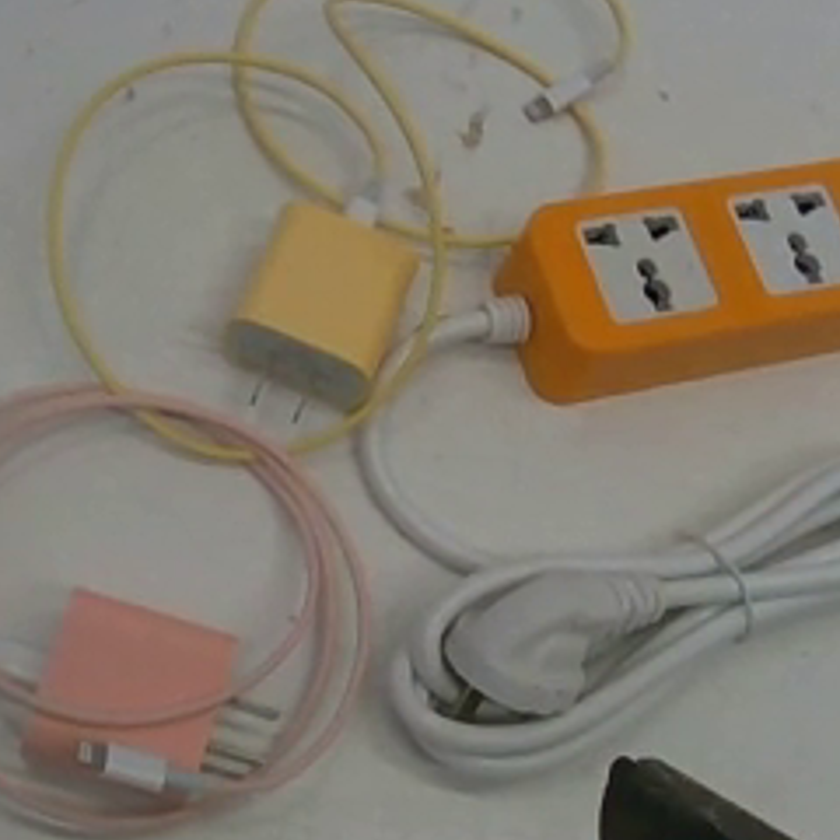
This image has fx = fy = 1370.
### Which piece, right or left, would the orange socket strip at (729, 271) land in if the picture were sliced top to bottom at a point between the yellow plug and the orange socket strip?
right

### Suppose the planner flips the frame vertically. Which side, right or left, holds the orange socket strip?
right

